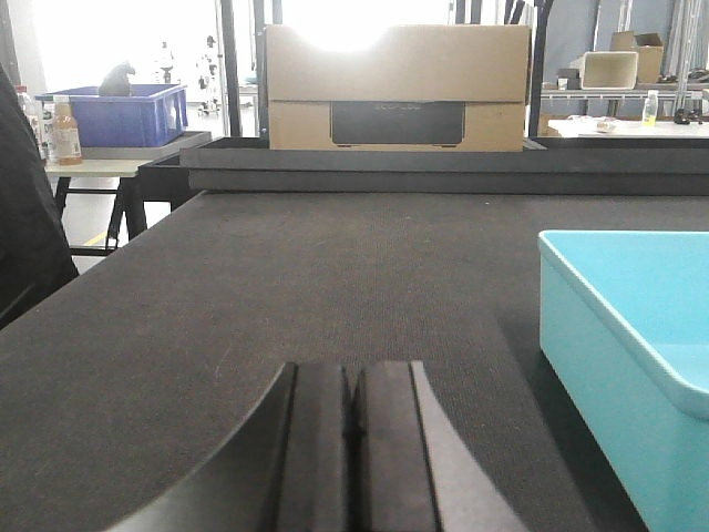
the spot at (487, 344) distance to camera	47.4 centimeters
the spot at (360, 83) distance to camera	96.2 centimeters
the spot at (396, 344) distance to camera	47.7 centimeters
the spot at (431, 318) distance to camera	52.1 centimeters
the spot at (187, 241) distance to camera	75.9 centimeters
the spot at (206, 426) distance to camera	37.3 centimeters
